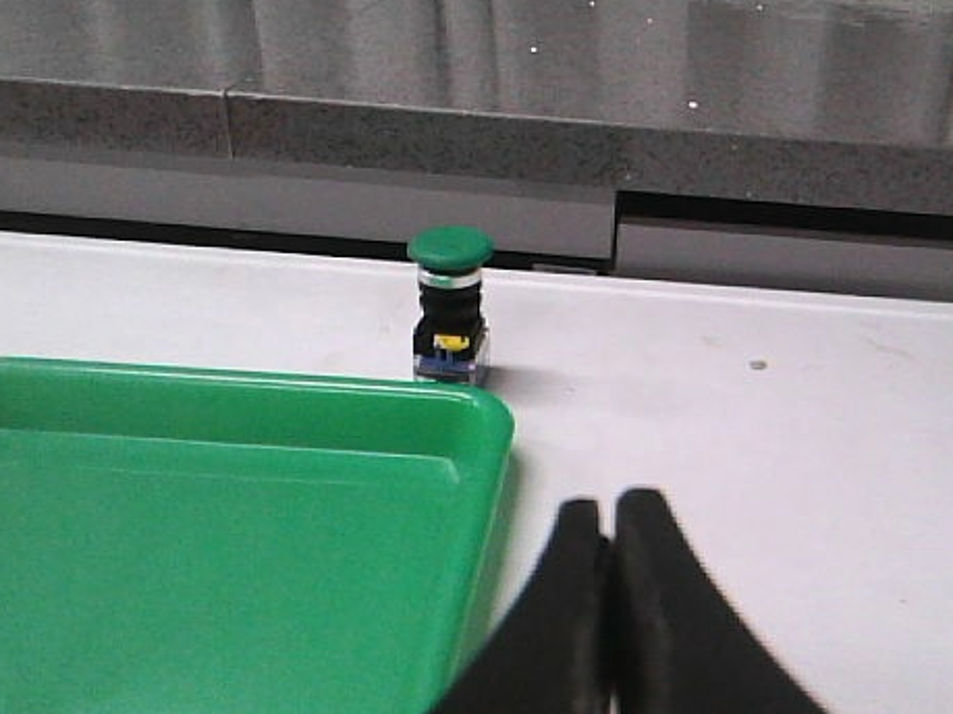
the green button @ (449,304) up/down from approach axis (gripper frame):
0.093m down
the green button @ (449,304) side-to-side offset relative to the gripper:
0.072m left
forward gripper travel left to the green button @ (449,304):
0.329m
